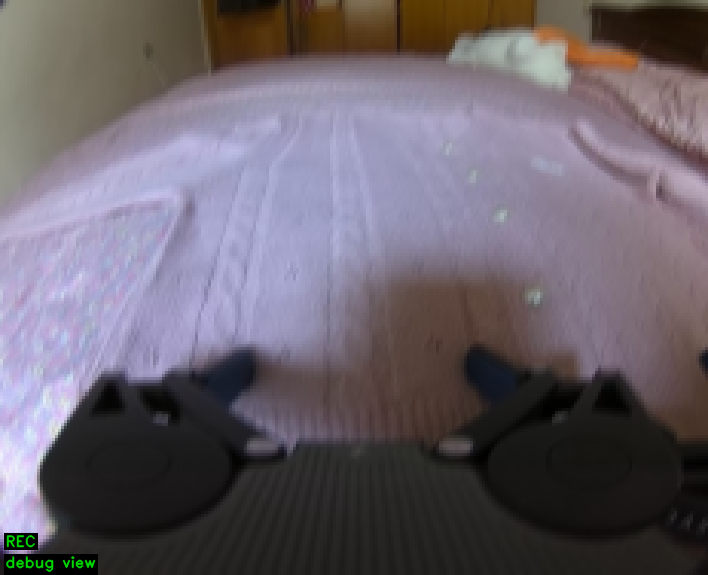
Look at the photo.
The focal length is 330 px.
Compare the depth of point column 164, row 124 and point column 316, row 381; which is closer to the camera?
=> point column 316, row 381
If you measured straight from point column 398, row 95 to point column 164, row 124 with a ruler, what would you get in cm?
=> Just about 41.9 cm.
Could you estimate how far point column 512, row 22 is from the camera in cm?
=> Depth: 201.9 cm.
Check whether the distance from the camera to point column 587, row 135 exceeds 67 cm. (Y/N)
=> N
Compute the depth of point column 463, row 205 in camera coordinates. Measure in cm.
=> Roughly 22.8 cm.
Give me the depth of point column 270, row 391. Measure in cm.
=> Estimated at 13.0 cm.
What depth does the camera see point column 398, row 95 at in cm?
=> Point column 398, row 95 sits about 50.5 cm away.
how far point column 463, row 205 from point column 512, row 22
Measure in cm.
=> Around 307.5 cm.
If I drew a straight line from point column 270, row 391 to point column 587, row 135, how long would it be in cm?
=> Looks like 45.9 cm.
